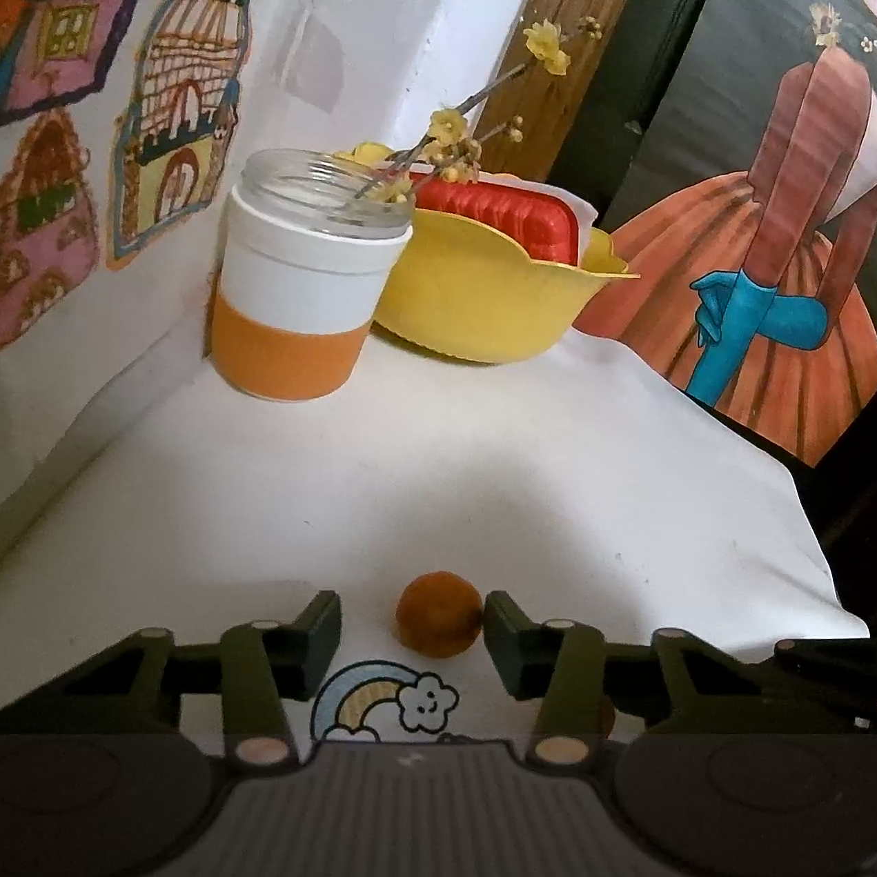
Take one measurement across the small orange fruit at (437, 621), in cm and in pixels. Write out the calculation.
Real size ~ 3.1 cm
Edge pixels: (433, 658), (444, 570)
Size in pixels = sqrt((444 - 433)**2 + (658 - 570)**2) = 89 px
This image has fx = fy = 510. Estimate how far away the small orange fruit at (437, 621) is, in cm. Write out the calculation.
Depth = focal length * real size / size in pixels = 510 * 3.1 / 89 = 17.8 cm
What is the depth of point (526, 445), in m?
0.29
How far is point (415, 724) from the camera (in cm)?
15.4
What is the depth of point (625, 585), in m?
0.23
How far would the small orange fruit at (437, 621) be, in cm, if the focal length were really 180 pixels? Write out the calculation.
Depth = focal length * real size / size in pixels = 180 * 3.1 / 89 = 6.3 cm
